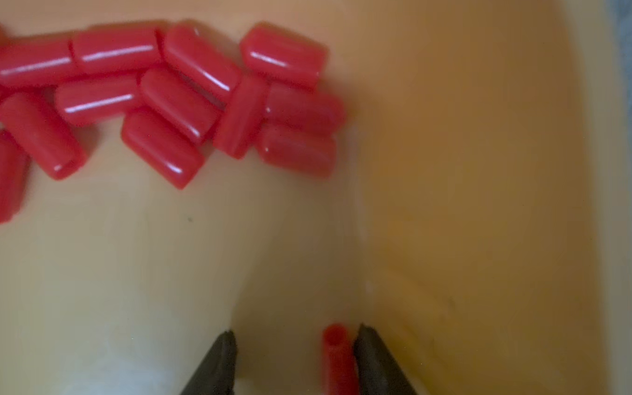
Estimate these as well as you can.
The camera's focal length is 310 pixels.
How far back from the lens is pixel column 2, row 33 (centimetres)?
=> 7 centimetres
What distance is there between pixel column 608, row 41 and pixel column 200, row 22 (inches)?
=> 5 inches
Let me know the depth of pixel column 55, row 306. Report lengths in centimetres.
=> 9 centimetres
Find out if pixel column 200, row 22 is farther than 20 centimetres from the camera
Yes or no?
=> no
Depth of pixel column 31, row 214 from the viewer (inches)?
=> 3 inches
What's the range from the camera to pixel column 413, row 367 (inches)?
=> 3 inches
